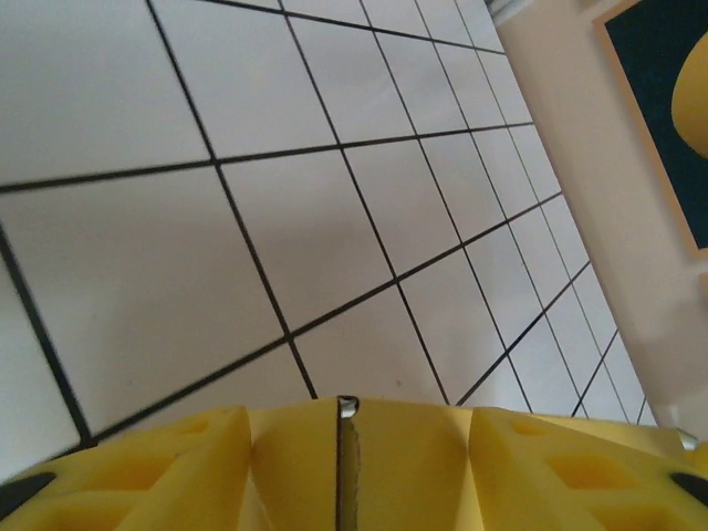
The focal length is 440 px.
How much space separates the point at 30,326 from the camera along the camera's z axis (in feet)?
0.518

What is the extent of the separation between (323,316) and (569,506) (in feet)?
0.654

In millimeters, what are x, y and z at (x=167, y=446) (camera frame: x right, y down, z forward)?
(-31, 30, 72)

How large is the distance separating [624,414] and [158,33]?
1.969ft

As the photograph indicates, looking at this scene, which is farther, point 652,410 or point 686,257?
point 652,410

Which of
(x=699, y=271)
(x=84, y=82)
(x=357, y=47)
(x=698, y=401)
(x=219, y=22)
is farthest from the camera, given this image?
(x=698, y=401)

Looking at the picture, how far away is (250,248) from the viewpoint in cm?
23.1

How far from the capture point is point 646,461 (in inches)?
2.66

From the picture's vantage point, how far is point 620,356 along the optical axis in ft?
1.855

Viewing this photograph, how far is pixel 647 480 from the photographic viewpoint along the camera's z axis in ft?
0.204

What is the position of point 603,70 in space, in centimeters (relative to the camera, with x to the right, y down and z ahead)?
(32.2, -25.3, 55.5)

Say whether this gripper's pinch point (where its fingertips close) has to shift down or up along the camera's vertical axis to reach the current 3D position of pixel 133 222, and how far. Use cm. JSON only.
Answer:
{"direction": "up", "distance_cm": 5.4}

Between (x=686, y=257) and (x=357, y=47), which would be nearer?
(x=357, y=47)

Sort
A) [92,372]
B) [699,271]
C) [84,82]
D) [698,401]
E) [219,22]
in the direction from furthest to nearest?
1. [698,401]
2. [699,271]
3. [219,22]
4. [84,82]
5. [92,372]

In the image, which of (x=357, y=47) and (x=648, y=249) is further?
(x=648, y=249)

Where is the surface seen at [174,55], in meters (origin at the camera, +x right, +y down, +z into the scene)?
(-0.094, -0.113, 0.230)

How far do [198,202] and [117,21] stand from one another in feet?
0.319

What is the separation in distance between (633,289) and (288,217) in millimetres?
544

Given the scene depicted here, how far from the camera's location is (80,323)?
0.169 metres

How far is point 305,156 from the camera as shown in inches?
10.89

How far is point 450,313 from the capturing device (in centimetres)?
33.6

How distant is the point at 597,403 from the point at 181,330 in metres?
0.464

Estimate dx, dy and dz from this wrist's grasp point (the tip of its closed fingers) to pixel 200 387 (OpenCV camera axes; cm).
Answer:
(-6.9, 1.9, 10.0)

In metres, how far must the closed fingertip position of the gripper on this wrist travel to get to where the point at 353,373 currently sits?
0.164

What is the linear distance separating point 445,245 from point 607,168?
36.3 centimetres

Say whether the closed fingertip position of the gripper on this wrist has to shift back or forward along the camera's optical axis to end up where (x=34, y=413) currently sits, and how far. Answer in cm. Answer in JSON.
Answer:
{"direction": "forward", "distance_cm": 5.8}

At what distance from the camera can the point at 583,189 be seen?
1.970 ft
